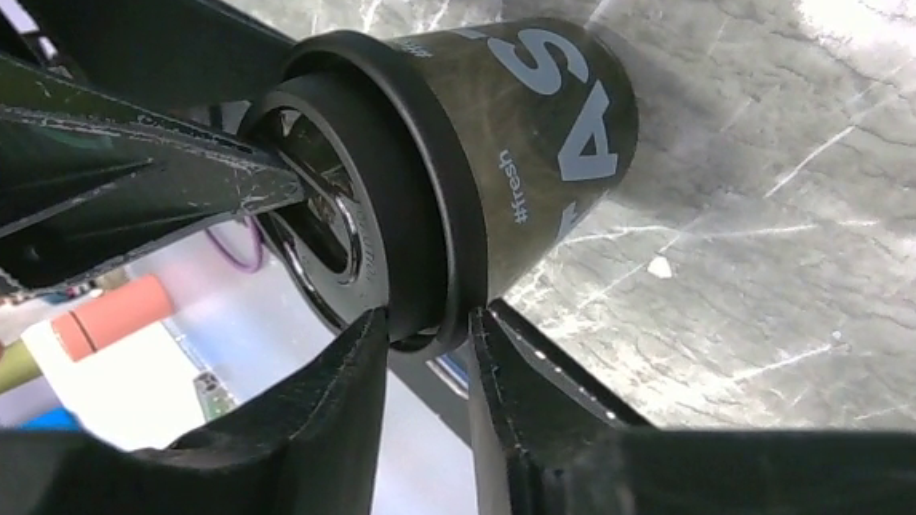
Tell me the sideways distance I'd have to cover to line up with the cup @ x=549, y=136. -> 0.031 m to the right.
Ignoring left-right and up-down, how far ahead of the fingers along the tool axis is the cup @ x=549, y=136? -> 0.047 m.
